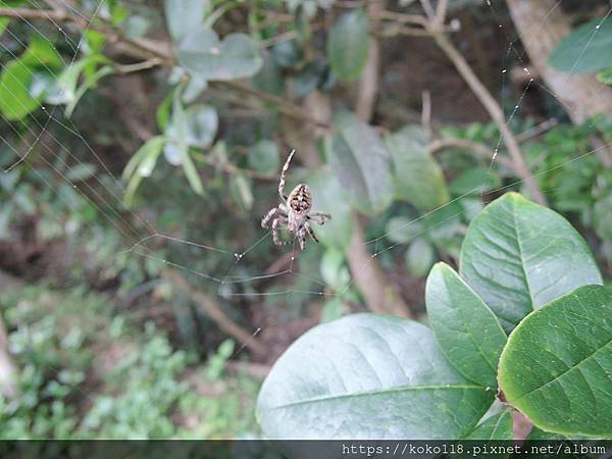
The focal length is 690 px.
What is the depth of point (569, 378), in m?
0.168
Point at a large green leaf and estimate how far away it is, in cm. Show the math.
Position in the image: (367, 386)
Endpoints: (263, 384), (494, 392)
Size in the image = √((494 − 263)² + (392 − 384)²) = 231 px
True size ≈ 6.7 cm
Depth = focal length × true size / size in the image = 690 × 6.7 / 231 = 20.0 cm
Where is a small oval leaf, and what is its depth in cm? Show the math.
Position in the image: (523, 257)
Endpoints: (461, 248), (598, 269)
Size in the image = √((598 − 461)² + (269 − 248)²) = 139 px
True size ≈ 4.1 cm
Depth = focal length × true size / size in the image = 690 × 4.1 / 139 = 20.4 cm
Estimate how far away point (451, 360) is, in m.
0.196
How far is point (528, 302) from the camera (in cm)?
19.9
